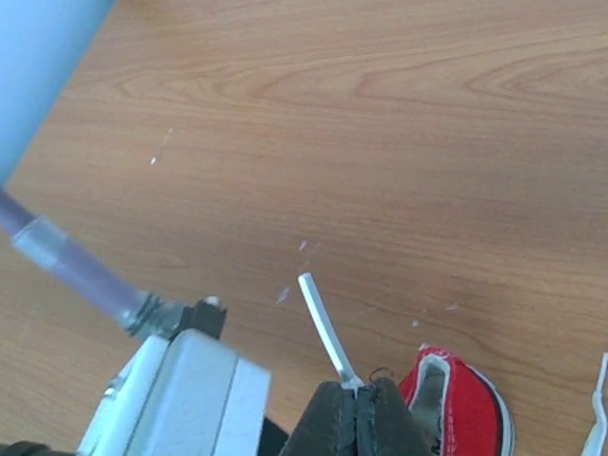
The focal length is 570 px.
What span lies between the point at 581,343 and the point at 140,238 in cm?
36.1

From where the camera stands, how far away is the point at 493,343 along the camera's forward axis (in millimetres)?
311

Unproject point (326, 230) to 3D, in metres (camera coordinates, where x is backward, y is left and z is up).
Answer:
(-0.402, -0.017, -0.002)

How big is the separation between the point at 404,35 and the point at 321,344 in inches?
10.07

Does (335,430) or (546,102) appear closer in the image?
(335,430)

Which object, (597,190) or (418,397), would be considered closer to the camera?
(418,397)

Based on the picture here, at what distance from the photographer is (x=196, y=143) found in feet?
1.701

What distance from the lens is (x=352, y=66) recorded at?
1.516 ft

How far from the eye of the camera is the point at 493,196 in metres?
0.348

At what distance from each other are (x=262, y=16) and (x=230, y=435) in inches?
19.85

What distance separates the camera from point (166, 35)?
2.063 feet

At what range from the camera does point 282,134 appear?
468 mm

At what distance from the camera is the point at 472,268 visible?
33.5 centimetres

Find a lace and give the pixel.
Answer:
(321, 314)

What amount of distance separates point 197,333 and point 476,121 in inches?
11.82

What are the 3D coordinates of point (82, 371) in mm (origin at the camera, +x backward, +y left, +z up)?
(-464, 175, -114)

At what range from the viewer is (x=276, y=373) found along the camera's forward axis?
0.374m

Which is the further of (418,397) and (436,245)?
(436,245)
